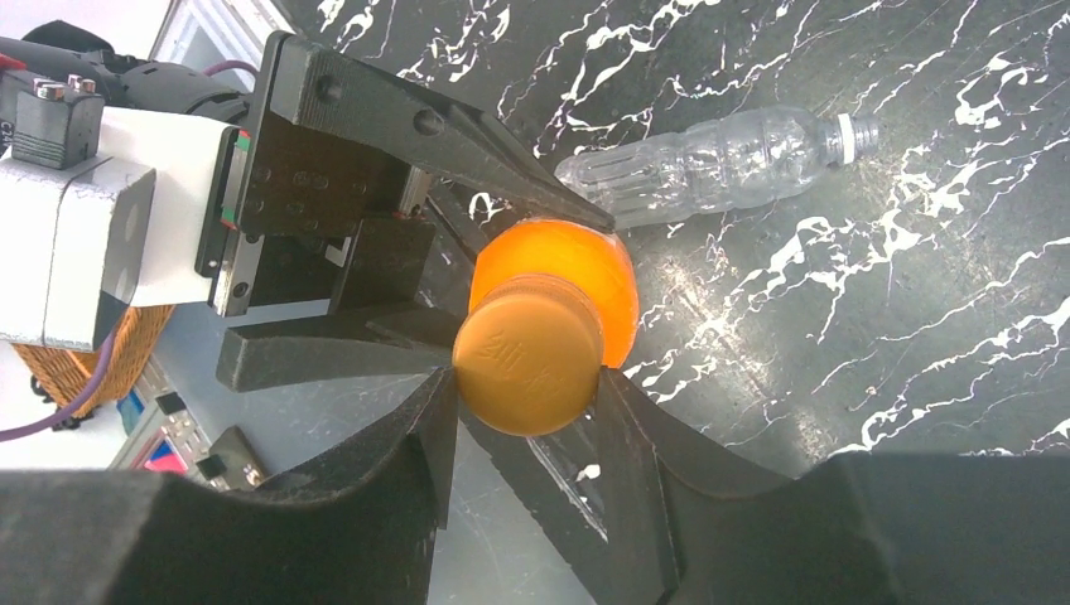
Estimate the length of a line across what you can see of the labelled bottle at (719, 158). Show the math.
Physical size ≈ 5.9 cm
Endpoints: (709, 121), (732, 208)
Size in pixels = √((732 - 709)² + (208 - 121)²) = 90 px
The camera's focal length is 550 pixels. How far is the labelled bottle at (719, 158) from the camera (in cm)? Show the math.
Distance from the camera = focal length · physical size / size in pixels = 550 · 5.9 / 90 = 36.1 cm
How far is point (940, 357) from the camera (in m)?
0.367
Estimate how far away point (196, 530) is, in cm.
3.8
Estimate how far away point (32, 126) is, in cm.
11.5
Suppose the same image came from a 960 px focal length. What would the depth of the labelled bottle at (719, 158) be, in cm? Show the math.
Distance from the camera = focal length · physical size / size in pixels = 960 · 5.9 / 90 = 62.9 cm
